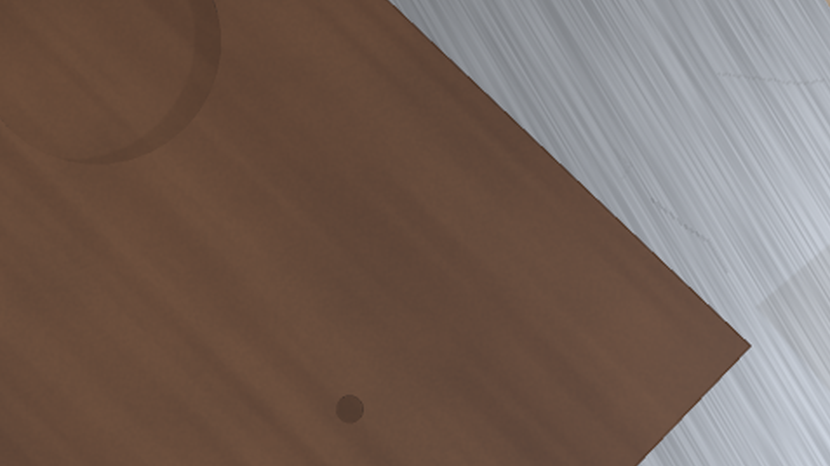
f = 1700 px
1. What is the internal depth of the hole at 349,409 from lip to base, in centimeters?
0.3
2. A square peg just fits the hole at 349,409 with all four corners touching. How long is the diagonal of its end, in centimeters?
0.5
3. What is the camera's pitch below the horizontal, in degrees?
82
